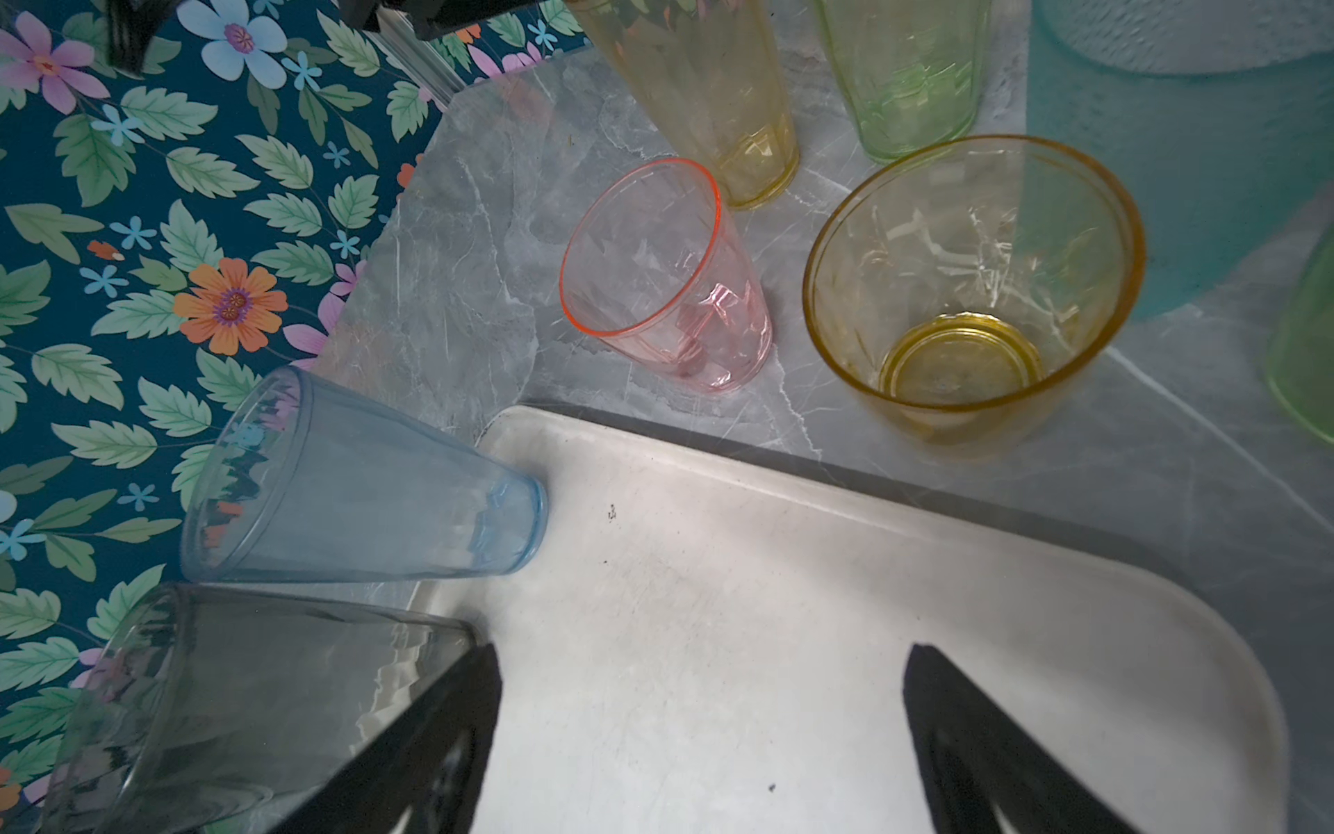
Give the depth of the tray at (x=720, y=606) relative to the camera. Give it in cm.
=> 22.0
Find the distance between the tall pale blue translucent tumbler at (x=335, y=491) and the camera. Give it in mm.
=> 187
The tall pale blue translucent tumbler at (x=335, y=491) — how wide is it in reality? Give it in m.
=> 0.079
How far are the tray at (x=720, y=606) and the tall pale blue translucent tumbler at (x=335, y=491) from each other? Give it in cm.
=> 16.9
